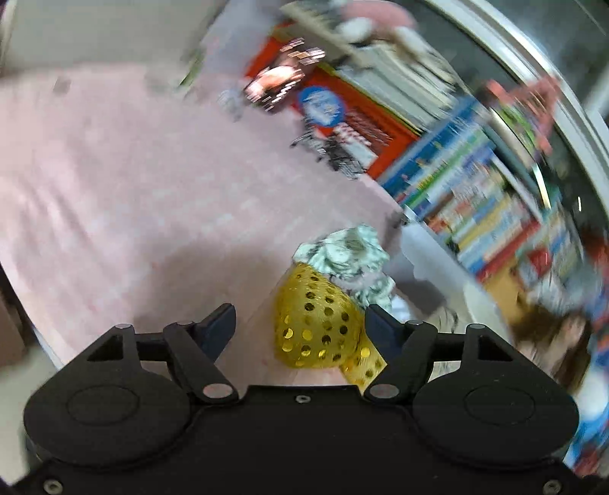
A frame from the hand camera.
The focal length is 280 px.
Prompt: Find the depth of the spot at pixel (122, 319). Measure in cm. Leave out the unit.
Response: 11.7

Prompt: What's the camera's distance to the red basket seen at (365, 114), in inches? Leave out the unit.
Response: 20.1

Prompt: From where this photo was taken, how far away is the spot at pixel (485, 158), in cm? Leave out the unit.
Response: 50.0

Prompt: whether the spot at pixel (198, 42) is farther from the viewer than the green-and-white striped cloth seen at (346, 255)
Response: Yes

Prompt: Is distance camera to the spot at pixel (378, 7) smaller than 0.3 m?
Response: No

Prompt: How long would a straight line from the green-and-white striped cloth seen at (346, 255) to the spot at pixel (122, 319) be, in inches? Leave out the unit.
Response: 6.2

